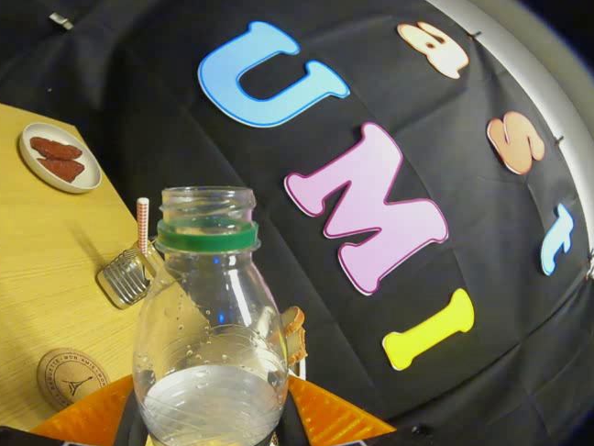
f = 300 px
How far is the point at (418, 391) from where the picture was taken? The point at (418, 391) sits about 0.72 meters away.
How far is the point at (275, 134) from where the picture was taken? The point at (275, 134) sits about 0.65 meters away.
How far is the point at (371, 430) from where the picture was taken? The point at (371, 430) sits about 0.08 meters away.
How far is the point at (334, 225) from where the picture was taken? The point at (334, 225) sits about 0.66 meters away.
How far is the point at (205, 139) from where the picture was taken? The point at (205, 139) sits about 0.64 meters away.
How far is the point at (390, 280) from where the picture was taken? The point at (390, 280) sits about 0.68 meters away.
